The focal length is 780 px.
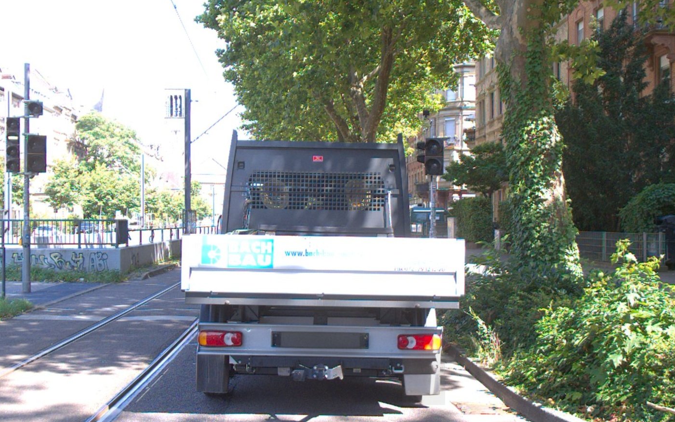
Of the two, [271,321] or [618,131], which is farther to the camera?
[618,131]

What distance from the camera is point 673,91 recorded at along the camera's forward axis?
91.2 ft

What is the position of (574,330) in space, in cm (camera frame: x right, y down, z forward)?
(209, 100, 698)

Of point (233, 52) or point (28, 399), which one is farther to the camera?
point (233, 52)

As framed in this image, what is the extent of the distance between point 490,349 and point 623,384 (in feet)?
8.39

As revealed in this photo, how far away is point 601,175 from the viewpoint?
25.3 m

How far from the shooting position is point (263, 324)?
6.60m

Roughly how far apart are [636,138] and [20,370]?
21006 mm

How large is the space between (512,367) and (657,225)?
16256 mm

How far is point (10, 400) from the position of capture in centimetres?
657

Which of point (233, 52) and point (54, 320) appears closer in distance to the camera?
point (54, 320)

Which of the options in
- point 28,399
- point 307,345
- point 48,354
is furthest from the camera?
point 48,354

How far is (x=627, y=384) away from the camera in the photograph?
5.98m

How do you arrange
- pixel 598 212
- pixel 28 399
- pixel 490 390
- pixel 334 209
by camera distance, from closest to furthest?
pixel 28 399
pixel 490 390
pixel 334 209
pixel 598 212

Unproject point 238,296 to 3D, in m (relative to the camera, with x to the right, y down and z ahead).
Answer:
(-0.73, 0.60, 5.71)

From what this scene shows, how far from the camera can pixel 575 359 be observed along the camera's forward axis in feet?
21.4

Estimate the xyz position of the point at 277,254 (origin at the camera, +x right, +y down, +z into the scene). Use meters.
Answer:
(-0.44, 0.31, 5.71)

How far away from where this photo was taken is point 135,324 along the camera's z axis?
11396 millimetres

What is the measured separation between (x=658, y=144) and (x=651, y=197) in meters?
4.09

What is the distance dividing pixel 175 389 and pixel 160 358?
5.26 ft

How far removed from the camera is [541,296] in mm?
8592

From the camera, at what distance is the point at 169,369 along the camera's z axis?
8003 millimetres

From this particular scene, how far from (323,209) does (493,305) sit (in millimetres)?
2987
